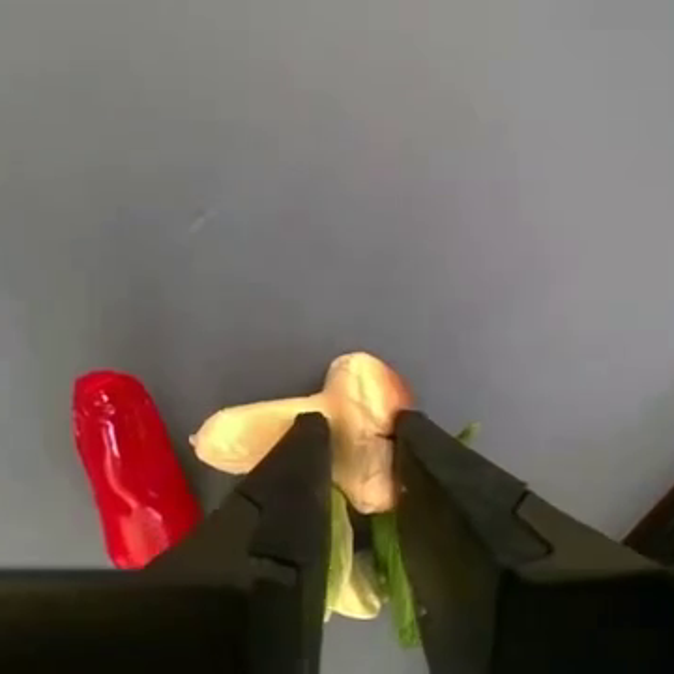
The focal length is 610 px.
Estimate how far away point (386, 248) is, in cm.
10.4
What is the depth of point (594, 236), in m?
0.111
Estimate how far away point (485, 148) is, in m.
0.102
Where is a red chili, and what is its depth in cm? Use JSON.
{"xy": [148, 508], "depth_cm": 9.8}
